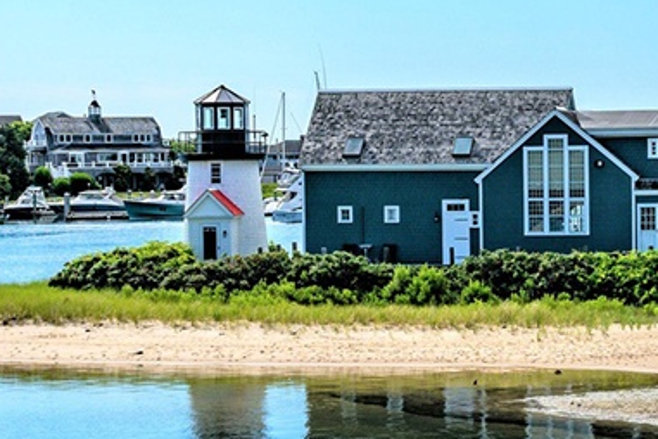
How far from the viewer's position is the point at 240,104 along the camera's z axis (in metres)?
51.5

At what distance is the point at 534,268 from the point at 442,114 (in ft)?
35.4

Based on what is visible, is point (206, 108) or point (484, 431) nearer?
point (484, 431)

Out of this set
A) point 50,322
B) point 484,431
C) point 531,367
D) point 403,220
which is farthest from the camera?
point 403,220

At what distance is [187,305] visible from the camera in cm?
4097

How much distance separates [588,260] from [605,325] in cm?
384

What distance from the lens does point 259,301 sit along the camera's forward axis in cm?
4120

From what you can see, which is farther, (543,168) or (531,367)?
(543,168)

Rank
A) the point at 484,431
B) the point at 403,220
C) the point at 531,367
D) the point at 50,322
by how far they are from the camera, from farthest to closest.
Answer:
the point at 403,220, the point at 50,322, the point at 531,367, the point at 484,431

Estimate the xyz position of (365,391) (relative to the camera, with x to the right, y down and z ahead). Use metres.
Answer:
(0.75, 3.53, 31.40)

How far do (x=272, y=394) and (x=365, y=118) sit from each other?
20.2 metres

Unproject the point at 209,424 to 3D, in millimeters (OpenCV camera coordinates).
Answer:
(-2197, 3771, 28107)

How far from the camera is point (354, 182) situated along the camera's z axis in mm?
48591

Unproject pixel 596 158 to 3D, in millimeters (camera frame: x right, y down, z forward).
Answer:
(8156, -1870, 46403)

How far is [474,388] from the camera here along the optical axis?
3130 cm

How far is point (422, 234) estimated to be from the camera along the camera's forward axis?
48.3 m

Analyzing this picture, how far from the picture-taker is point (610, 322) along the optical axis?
123 ft

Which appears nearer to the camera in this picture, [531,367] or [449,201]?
[531,367]

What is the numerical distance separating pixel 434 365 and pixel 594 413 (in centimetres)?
738

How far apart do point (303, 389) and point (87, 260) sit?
54.2 feet

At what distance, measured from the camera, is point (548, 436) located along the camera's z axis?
84.5 feet

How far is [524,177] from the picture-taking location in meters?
46.9

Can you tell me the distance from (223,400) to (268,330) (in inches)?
318
